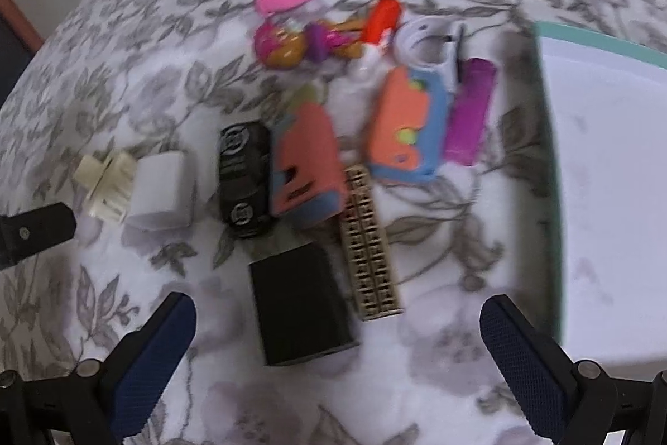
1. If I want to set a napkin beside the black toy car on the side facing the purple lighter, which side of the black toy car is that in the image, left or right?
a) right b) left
a
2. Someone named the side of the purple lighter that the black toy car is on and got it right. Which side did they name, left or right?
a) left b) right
a
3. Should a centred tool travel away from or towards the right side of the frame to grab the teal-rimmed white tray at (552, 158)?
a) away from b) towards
b
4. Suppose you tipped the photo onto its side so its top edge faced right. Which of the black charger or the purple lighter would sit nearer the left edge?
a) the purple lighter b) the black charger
b
